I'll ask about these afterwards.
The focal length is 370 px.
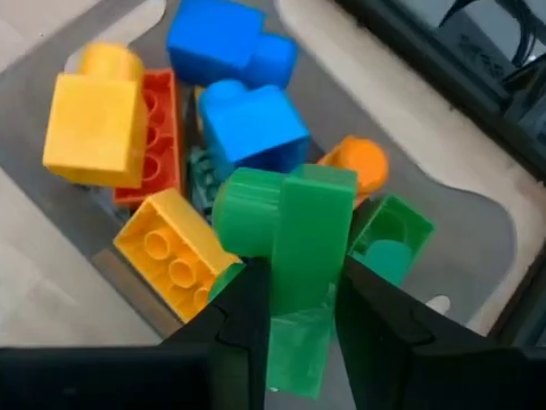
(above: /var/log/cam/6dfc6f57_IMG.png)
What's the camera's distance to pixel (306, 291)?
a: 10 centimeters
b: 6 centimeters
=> a: 10 centimeters
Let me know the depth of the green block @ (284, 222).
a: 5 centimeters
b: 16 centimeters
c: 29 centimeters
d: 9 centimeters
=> d: 9 centimeters
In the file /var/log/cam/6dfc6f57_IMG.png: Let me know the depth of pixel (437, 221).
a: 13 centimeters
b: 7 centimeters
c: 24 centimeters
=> c: 24 centimeters
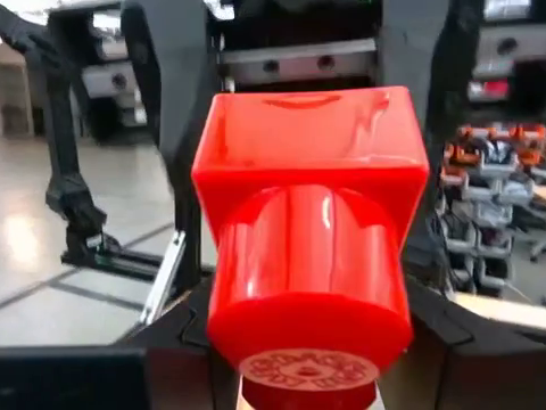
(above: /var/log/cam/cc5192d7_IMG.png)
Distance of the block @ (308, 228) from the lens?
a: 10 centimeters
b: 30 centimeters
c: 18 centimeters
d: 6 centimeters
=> d: 6 centimeters
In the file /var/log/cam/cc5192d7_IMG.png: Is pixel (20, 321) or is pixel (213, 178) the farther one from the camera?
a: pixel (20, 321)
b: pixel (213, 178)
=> a: pixel (20, 321)
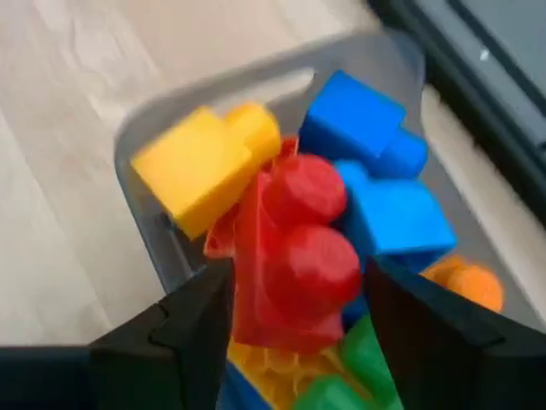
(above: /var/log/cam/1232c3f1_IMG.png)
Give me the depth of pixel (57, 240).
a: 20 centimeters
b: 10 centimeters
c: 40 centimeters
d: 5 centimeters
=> a: 20 centimeters
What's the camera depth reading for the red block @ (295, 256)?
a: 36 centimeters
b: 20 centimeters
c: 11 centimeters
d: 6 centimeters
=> c: 11 centimeters
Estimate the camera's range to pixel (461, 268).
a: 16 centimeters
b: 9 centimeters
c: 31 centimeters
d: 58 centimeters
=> a: 16 centimeters
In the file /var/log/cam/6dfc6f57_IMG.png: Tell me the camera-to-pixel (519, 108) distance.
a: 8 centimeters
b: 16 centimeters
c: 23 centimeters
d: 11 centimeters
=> c: 23 centimeters
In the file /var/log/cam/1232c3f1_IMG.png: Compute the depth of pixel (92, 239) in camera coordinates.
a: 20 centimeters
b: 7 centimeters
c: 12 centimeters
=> a: 20 centimeters
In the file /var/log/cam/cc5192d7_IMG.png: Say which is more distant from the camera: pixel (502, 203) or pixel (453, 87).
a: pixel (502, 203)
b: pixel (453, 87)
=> a: pixel (502, 203)
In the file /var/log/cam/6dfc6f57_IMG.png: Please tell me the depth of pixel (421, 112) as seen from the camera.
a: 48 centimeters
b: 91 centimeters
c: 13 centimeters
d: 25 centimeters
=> d: 25 centimeters
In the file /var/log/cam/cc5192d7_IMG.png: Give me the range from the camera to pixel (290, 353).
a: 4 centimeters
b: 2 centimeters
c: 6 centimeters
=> c: 6 centimeters
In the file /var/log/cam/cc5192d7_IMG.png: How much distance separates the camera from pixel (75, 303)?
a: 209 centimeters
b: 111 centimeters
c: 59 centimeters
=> a: 209 centimeters
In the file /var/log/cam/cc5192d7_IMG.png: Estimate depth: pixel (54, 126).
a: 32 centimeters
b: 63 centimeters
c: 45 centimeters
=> b: 63 centimeters
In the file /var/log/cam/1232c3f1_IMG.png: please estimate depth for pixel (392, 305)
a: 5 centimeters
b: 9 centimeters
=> b: 9 centimeters
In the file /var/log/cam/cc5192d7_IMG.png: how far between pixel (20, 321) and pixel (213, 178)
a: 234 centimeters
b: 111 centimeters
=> a: 234 centimeters
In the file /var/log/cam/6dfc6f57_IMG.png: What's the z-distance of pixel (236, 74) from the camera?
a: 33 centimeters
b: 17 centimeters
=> b: 17 centimeters
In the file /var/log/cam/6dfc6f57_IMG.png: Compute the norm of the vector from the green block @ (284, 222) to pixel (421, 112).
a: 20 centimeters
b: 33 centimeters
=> a: 20 centimeters
